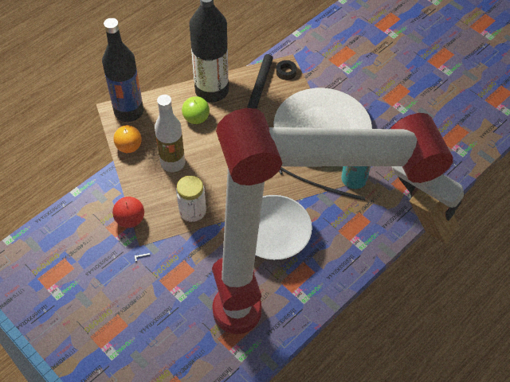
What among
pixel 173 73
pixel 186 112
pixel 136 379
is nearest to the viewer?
pixel 136 379

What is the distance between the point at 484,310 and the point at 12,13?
2.27 meters

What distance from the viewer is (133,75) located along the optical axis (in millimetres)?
1761

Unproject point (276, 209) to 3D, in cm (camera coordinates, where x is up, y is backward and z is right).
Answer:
(-4.3, -172.3, 4.9)

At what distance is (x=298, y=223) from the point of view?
1.70 metres

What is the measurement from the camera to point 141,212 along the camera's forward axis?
1676 mm

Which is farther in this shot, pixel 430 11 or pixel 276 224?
pixel 430 11

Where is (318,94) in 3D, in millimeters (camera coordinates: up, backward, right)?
(248, -1917, 163)

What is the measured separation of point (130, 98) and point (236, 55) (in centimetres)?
135.5

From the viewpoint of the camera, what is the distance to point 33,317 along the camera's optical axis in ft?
5.20

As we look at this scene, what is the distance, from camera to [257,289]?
1.45 meters

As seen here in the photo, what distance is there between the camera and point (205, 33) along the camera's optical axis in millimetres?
1718

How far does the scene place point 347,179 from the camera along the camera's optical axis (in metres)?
1.75

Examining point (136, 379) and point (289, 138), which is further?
point (136, 379)

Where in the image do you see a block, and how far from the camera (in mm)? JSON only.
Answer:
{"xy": [433, 216], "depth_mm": 1432}

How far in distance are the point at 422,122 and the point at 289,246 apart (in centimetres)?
56.1

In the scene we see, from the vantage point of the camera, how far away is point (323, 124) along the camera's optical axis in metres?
1.88

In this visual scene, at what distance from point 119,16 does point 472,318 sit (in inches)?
75.22

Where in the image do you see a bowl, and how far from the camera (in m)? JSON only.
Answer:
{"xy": [282, 228], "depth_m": 1.709}
